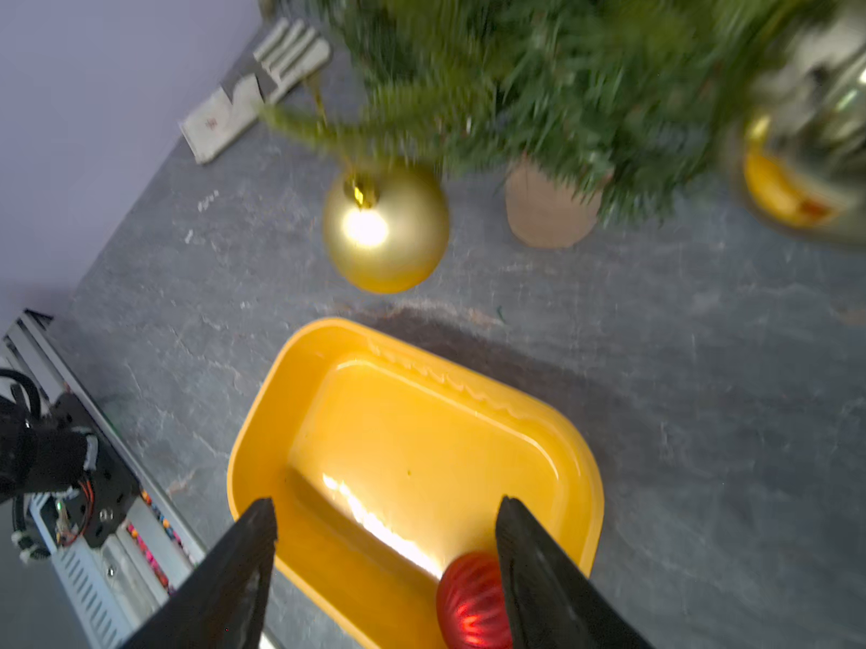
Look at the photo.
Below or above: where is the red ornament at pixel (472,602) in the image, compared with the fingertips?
Below.
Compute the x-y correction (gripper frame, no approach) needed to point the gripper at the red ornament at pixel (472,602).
Right by 5.2 cm, down by 15.2 cm.
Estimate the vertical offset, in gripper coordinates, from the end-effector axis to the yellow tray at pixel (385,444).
Down by 14.6 cm.
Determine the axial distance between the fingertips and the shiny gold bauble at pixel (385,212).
8.4 cm.
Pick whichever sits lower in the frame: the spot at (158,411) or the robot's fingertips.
The robot's fingertips.
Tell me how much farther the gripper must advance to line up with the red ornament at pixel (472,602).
6.1 cm.
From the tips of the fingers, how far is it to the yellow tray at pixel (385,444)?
22.7 cm.
